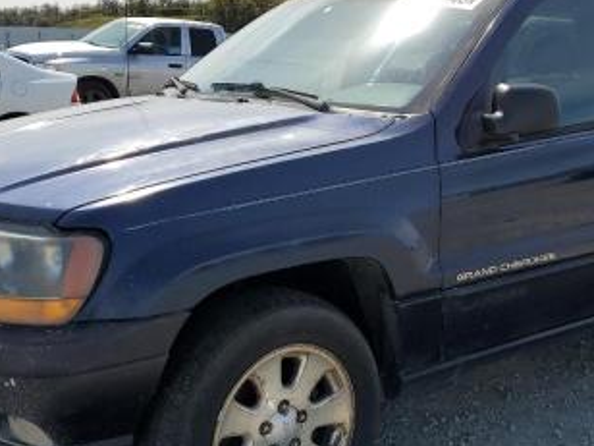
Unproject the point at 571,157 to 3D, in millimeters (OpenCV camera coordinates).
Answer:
(1029, -245, 3835)

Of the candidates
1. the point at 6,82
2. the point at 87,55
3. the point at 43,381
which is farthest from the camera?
the point at 87,55

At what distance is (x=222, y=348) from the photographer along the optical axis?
9.68 ft

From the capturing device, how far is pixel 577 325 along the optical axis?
404 cm

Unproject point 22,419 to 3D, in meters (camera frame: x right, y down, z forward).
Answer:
(-0.75, 0.54, 2.86)

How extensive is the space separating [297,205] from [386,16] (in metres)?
1.24

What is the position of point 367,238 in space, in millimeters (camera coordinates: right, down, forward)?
(221, 49, 3226)

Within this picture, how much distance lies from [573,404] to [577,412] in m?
0.09

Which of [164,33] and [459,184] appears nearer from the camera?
[459,184]

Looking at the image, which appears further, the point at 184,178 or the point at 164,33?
the point at 164,33

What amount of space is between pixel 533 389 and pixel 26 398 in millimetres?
2601

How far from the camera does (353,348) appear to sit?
323 cm

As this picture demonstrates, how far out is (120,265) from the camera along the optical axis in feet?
9.21

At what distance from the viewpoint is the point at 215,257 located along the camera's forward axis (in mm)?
2918

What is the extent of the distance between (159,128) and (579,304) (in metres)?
1.76

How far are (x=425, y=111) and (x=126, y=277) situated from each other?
1.23 metres

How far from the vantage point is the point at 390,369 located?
348 cm

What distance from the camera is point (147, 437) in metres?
2.98

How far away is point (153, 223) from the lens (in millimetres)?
2854

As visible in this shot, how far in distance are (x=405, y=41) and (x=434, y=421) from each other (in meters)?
1.58

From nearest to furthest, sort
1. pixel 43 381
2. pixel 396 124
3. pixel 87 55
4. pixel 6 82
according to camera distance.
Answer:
pixel 43 381, pixel 396 124, pixel 6 82, pixel 87 55

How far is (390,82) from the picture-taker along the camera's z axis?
12.1ft
